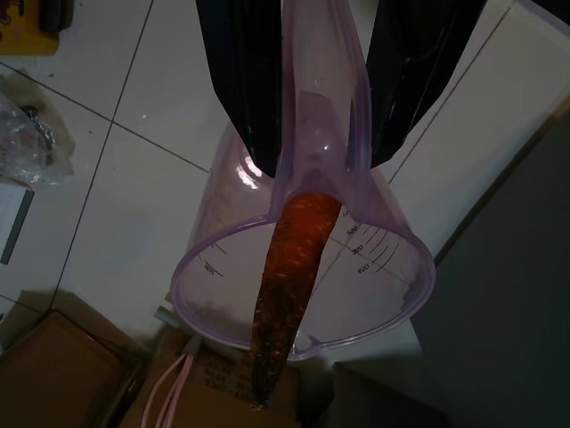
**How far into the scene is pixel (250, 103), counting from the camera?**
about 7.3 cm

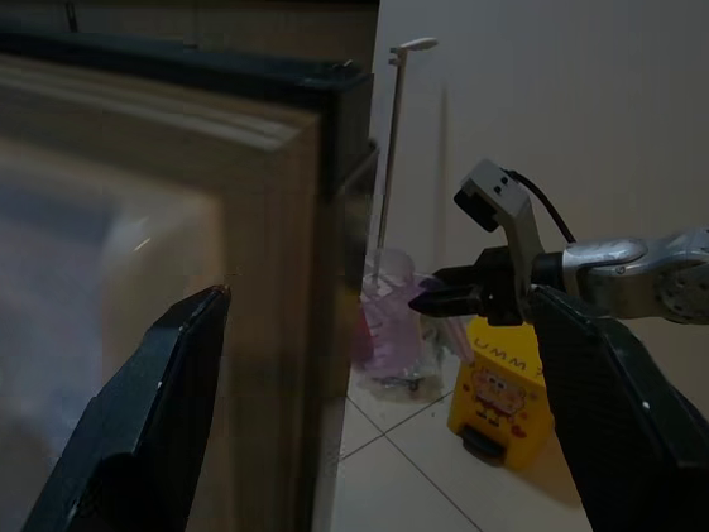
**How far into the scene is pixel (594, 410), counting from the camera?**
about 8.2 cm

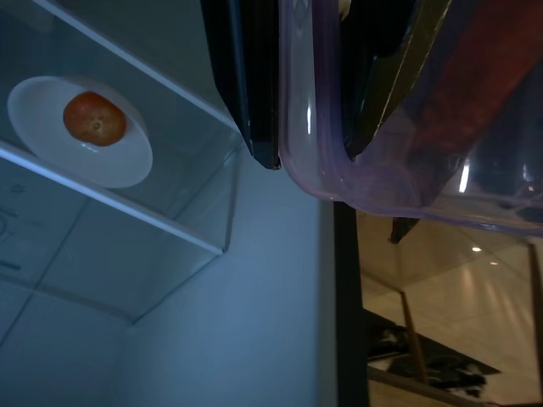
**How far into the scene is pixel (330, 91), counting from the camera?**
about 8.0 cm

